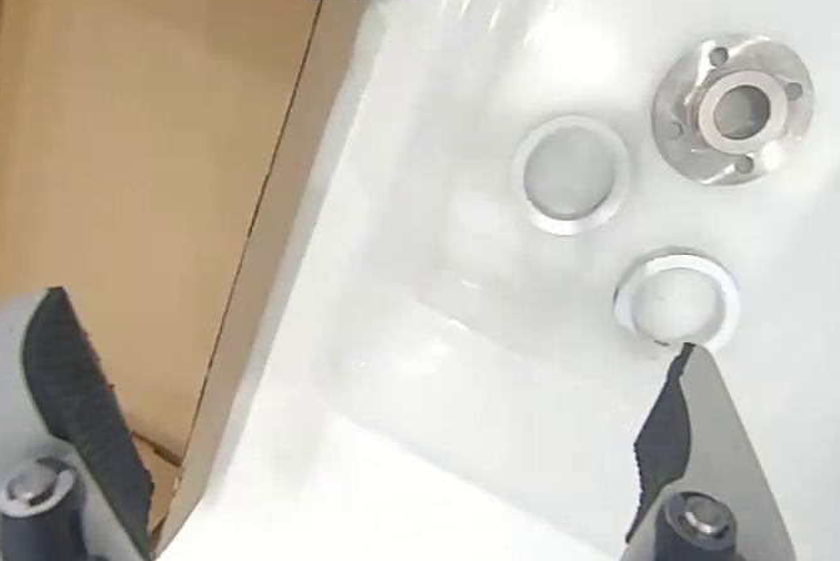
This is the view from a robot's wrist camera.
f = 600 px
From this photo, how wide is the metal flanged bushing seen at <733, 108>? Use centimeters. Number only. 5.7
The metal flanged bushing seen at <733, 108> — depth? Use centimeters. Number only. 21.7
